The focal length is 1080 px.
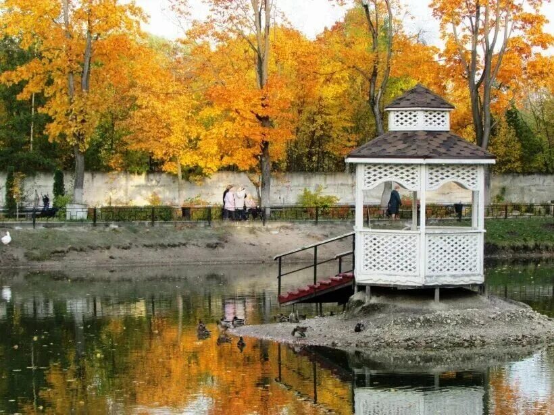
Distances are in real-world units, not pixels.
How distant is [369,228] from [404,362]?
4.54 meters

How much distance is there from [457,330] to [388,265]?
213 cm

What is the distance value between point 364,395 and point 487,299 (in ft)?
20.9

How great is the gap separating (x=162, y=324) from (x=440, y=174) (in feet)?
25.8

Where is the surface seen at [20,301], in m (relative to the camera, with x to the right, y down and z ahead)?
(-7.19, 2.65, 30.17)

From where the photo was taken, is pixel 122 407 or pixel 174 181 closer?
pixel 122 407

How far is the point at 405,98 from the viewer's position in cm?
2383

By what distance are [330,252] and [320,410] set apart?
86.2ft

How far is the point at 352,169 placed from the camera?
59.7 m

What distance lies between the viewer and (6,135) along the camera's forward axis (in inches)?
2146

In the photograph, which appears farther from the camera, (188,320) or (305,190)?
(305,190)

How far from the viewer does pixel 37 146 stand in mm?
55625

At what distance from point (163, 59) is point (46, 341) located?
122 ft

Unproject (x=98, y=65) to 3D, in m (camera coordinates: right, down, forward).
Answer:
(-8.59, -6.88, 51.91)

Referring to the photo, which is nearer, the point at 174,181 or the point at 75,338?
the point at 75,338

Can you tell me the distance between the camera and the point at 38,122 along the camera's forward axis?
54.8 metres

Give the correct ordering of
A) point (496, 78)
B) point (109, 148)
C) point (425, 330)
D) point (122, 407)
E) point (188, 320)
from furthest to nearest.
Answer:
point (109, 148), point (496, 78), point (188, 320), point (425, 330), point (122, 407)

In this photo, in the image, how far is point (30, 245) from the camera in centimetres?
4016

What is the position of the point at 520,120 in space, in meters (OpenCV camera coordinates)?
(14.49, -5.18, 64.00)

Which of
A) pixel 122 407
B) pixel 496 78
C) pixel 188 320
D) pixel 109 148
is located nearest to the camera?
pixel 122 407

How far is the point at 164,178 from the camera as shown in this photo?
185 feet

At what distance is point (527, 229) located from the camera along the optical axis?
46188mm

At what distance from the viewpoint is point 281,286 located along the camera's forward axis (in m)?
33.8
